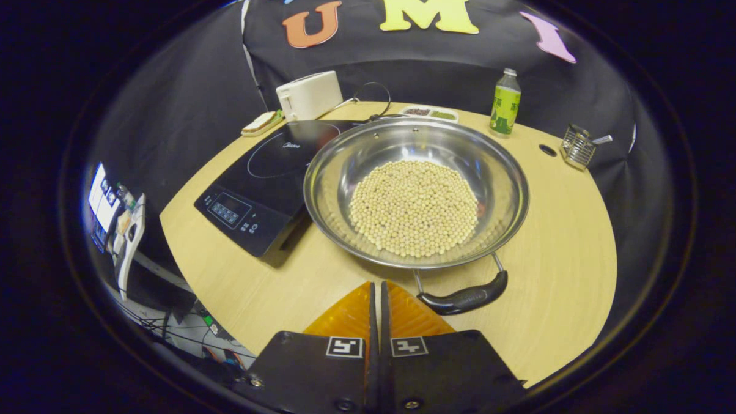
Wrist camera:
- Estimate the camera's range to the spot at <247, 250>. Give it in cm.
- Somewhere near 19.6 centimeters.
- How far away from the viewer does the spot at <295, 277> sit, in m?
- Approximately 0.224 meters.
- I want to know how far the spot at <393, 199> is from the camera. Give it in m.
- Somewhere near 0.270 meters.
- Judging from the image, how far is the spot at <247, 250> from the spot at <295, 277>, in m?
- approx 0.072 meters
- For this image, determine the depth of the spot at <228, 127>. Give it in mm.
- It's roughly 670 millimeters from the lens.
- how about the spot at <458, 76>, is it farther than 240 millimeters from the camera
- Yes.
